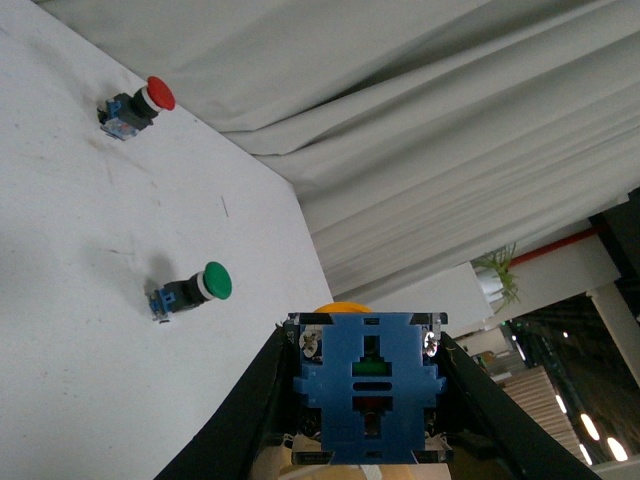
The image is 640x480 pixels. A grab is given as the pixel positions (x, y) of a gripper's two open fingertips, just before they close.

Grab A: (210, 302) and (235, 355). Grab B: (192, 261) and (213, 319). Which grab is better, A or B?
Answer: B

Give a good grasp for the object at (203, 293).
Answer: [[182, 263], [207, 318]]

